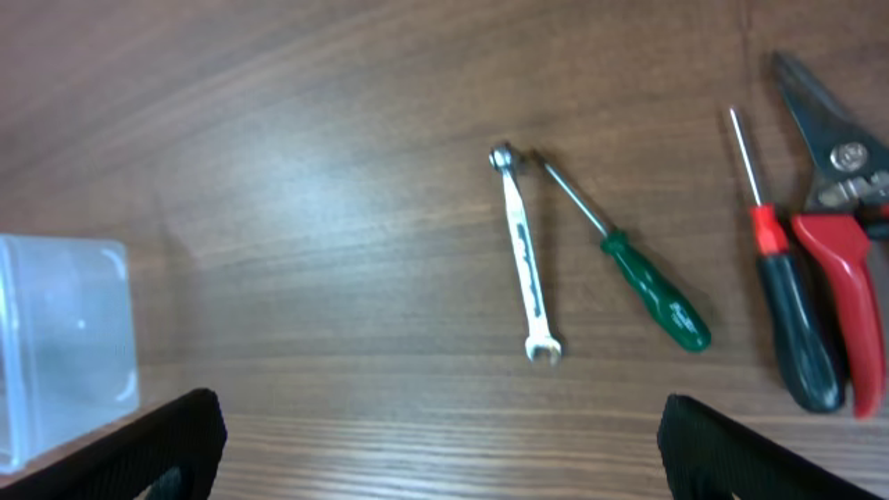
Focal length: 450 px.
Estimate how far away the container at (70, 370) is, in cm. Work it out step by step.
Real size ≈ 16.2 cm
Opposite edges: (69, 239), (69, 440)
Apparent size = 440 − 239 = 201 px
Distance = focal length × real size ÷ apparent size = 450 × 16.2 ÷ 201 = 36.3 cm
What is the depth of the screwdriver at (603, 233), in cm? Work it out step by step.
Real size ≈ 13.6 cm
Opposite edges: (535, 155), (705, 349)
Apparent size = √((705 − 535)² + (349 − 155)²) = 258 px
Distance = focal length × real size ÷ apparent size = 450 × 13.6 ÷ 258 = 23.7 cm
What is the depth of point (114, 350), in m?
0.400
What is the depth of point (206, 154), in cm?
37.0
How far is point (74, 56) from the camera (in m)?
0.434
